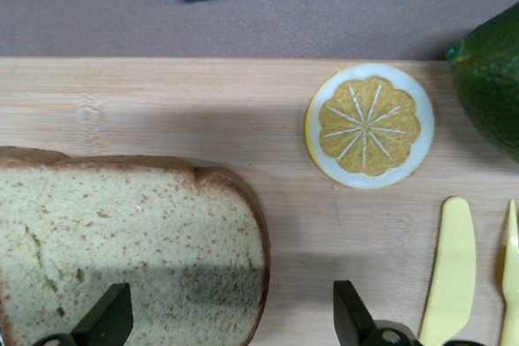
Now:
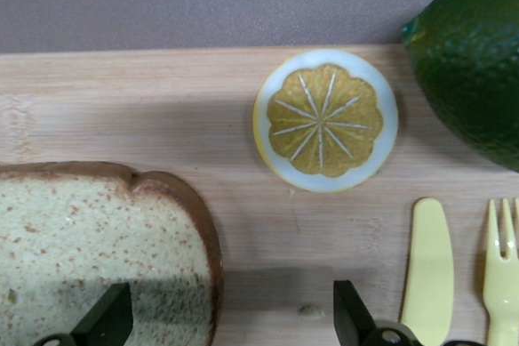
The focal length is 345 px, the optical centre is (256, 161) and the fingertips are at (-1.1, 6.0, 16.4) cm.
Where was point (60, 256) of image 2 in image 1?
[128, 240]
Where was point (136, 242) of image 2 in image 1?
[198, 229]
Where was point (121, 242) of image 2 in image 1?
[184, 228]
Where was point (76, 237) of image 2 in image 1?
[144, 223]
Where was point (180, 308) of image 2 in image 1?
[233, 289]
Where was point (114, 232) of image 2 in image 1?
[179, 219]
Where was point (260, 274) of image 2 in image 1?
[302, 262]
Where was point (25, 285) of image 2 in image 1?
[93, 265]
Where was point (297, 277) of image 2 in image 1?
[335, 266]
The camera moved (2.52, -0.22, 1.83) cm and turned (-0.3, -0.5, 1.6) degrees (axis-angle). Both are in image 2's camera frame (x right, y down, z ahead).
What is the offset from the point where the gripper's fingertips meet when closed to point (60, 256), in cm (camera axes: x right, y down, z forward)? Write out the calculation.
In image 1: (128, 240)
Lens distortion: small
With the camera's turn undone = (128, 240) rotated by (0.3, 0.5, -1.6) degrees = (134, 241)
Disparity in x = 134 - 60 = 74 px
Pixels from centre = 134 - 256 = -122 px
Depth = (focal length * move right - pixels from centre * move ahead) / disparity = (345 * 2.52 - (-122) * 1.83) / 74 = (869.4 - (-223.26)) / 74 = 1092.66 / 74 = 14.8 cm
Right of the camera = (x - centre x) * depth / focal length = (60 - 256) * 14.8 / 345 = -8.4 cm
Down from the camera = (y - centre y) * depth / focal length = (256 - 161) * 14.8 / 345 = 4.1 cm
From the fingertips = (right, down, depth) - fingertips = (-8.4, 4.1, 14.8) - (-1.1, 6.0, 16.4) = (-7.3, -1.9, -1.6) cm
Between the fingers? no
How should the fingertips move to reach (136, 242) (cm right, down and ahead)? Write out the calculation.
In image 1: (198, 229)
Lens distortion: small
With the camera's turn undone = (198, 229) rotated by (0.3, 0.5, -1.6) degrees = (203, 229)
Disparity in x = 203 - 136 = 67 px
Pixels from centre = 203 - 256 = -53 px
Depth = (focal length * move right - pixels from centre * move ahead) / disparity = (345 * 2.52 - (-53) * 1.83) / 67 = (869.4 - (-96.99)) / 67 = 966.39 / 67 = 14.4 cm
Right of the camera = (x - centre x) * depth / focal length = (136 - 256) * 14.4 / 345 = -5.0 cm
Down from the camera = (y - centre y) * depth / focal length = (242 - 161) * 14.4 / 345 = 3.4 cm
From the fingertips = (right, down, depth) - fingertips = (-5.0, 3.4, 14.4) - (-1.1, 6.0, 16.4) = (-3.9, -2.6, -2.0) cm
Between the fingers? no
